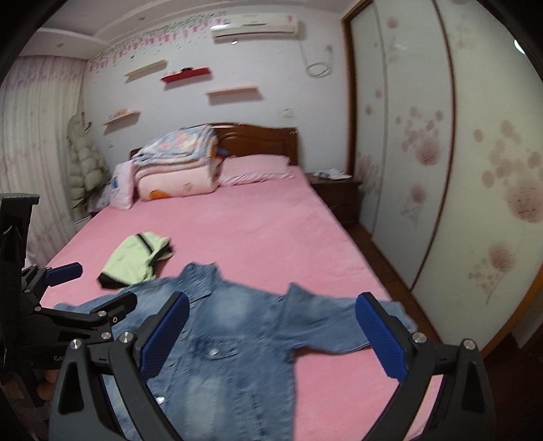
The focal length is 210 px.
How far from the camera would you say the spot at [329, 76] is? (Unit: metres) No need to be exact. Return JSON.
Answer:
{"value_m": 1.6}
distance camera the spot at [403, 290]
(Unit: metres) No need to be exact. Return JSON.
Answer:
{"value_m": 1.2}
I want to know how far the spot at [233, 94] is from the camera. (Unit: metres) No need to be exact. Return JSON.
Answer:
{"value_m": 1.7}
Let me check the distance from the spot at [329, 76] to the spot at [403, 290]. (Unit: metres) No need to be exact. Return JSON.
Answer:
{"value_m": 2.0}
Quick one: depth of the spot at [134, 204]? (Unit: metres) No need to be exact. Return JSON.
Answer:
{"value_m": 1.4}
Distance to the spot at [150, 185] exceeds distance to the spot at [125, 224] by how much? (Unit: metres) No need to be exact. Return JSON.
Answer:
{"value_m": 0.3}
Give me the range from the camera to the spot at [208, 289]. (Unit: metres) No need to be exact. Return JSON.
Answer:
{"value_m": 0.6}
